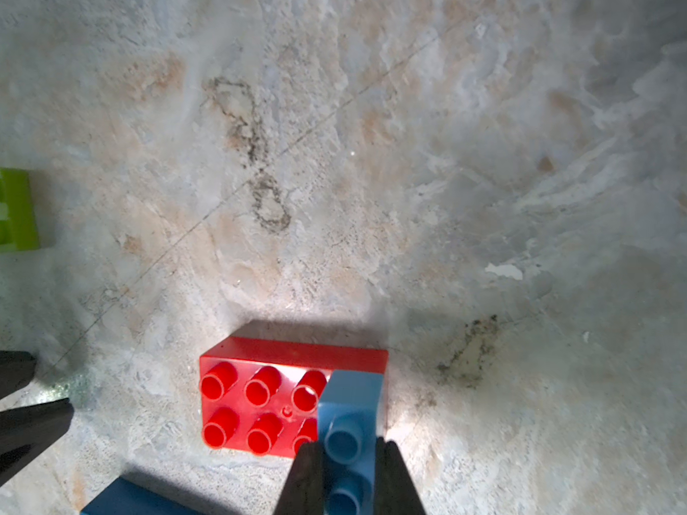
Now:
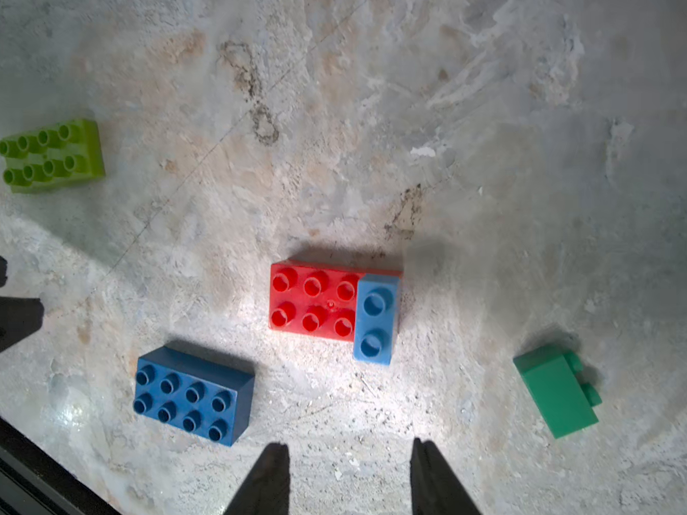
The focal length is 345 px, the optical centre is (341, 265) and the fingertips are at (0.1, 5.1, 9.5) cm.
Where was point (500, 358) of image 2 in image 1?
out of view
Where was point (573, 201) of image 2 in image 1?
out of view
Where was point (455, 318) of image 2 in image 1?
[531, 501]
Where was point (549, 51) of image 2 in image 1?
out of view
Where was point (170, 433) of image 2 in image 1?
out of view
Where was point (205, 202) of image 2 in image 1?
[180, 299]
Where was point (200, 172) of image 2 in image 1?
[174, 257]
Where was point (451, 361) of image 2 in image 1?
out of view
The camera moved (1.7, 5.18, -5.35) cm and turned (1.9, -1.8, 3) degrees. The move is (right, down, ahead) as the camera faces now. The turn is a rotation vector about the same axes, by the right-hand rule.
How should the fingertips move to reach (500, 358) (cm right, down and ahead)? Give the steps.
Match in image 1: out of view, so can't triangulate
Estimated depth ≈ 16.5 cm
Right of the camera ≈ 7.6 cm
Down from the camera ≈ 4.2 cm
Offset = (right, down, depth) - fingertips = (7.6, 4.2, 16.5) - (0.1, 5.1, 9.5) = (7.5, -0.9, 7.0) cm
Would closing now pinch that exact spot? no
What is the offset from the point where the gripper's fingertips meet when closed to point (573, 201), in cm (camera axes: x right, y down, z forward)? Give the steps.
Match in image 1: out of view, so can't triangulate
Estimated depth ≈ 15.1 cm
Right of the camera ≈ 10.2 cm
Down from the camera ≈ -2.6 cm
Offset = (right, down, depth) - fingertips = (10.2, -2.6, 15.1) - (0.1, 5.1, 9.5) = (10.1, -7.7, 5.6) cm
Would closing now pinch that exact spot? no
